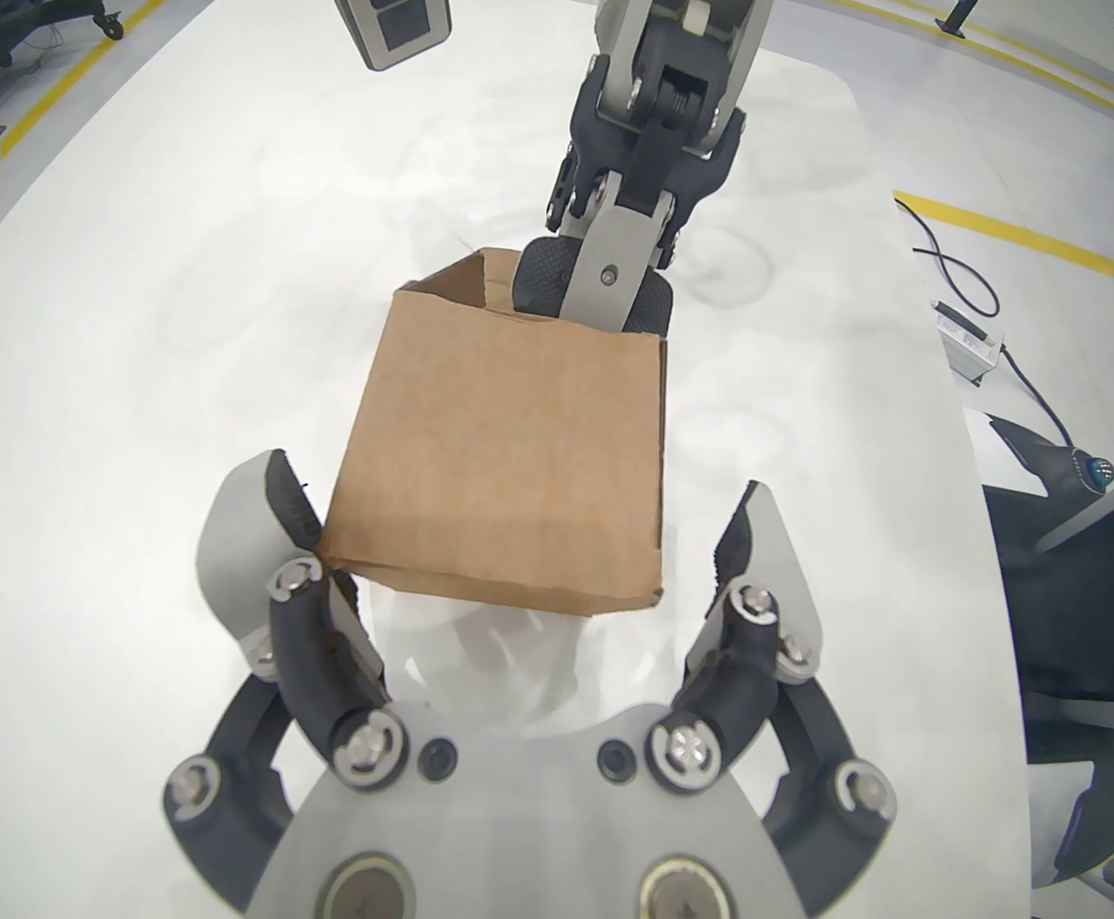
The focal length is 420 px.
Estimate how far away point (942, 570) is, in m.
0.193
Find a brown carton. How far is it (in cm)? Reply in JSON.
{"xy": [500, 470], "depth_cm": 10.2}
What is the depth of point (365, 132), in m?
0.265
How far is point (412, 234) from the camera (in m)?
0.237
